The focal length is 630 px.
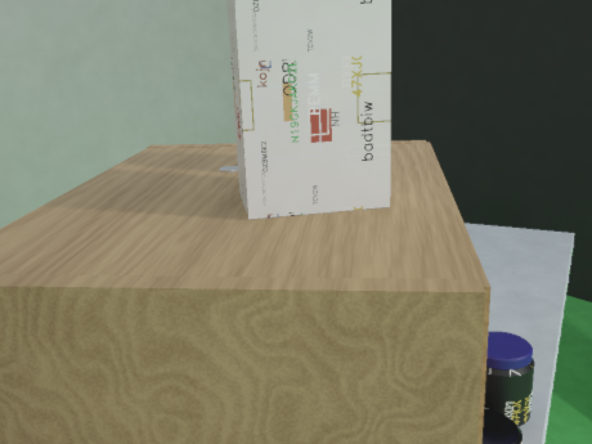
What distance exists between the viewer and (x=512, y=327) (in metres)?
1.02

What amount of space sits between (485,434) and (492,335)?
0.13m

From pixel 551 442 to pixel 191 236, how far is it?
1955 millimetres

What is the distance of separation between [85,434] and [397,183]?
276 mm

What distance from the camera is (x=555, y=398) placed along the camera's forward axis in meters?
2.22

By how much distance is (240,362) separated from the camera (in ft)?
1.01

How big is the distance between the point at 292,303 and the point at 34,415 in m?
0.15

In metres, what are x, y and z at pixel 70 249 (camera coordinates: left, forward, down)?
(0.129, 0.363, 0.015)

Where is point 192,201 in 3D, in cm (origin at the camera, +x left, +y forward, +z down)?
(7.4, 45.2, -1.5)

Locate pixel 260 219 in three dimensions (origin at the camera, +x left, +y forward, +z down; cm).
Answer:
(2.3, 40.4, -0.2)

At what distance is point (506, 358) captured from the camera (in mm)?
737

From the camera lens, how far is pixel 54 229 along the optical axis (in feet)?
1.31

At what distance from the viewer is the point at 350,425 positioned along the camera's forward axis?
0.31m

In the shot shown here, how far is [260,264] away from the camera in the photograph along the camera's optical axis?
32.8 centimetres

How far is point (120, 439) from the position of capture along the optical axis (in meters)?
0.33

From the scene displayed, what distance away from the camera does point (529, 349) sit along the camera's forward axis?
755mm
